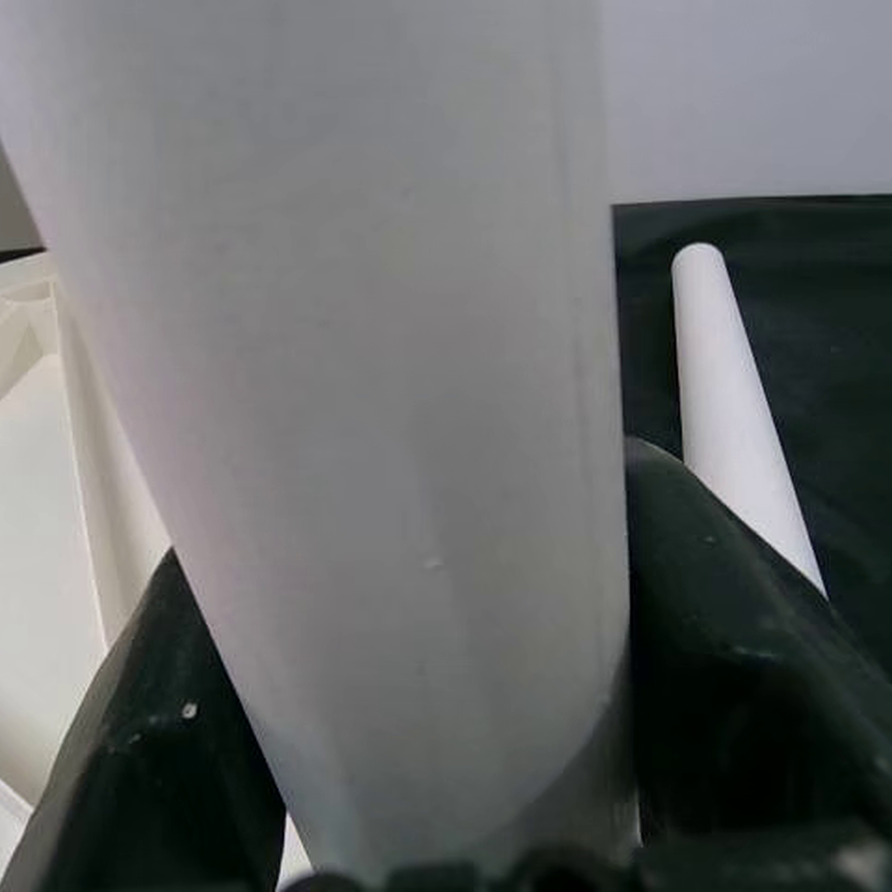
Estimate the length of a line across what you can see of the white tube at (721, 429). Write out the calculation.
True size ≈ 3.9 cm
Endpoints: (682, 442), (769, 415)
Size in the image = √((769 - 682)² + (442 - 415)²) = 91 px
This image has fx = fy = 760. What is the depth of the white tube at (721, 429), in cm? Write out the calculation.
Distance from the camera = focal length × true size / size in the image = 760 × 3.9 / 91 = 32.6 cm
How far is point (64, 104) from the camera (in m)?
0.055
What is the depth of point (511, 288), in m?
0.061
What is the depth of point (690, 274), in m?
0.460
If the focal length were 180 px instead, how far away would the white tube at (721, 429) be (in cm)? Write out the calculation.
Distance from the camera = focal length × true size / size in the image = 180 × 3.9 / 91 = 7.7 cm
